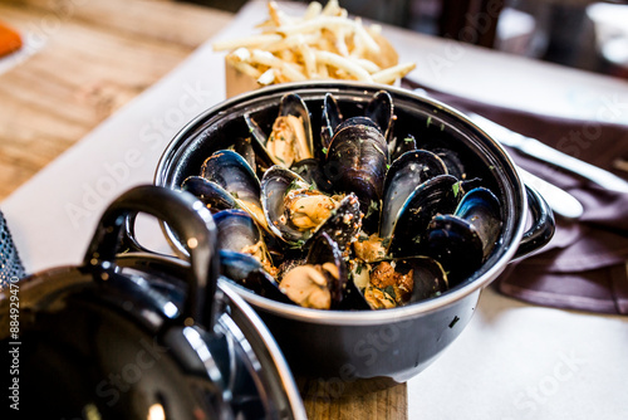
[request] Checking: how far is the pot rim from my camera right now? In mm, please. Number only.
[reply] 277
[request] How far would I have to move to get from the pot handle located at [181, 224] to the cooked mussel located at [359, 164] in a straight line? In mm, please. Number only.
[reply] 151
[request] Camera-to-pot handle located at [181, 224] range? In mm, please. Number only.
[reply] 243
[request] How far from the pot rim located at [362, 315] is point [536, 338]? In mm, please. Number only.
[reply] 181
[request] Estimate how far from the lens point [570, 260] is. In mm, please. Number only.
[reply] 443
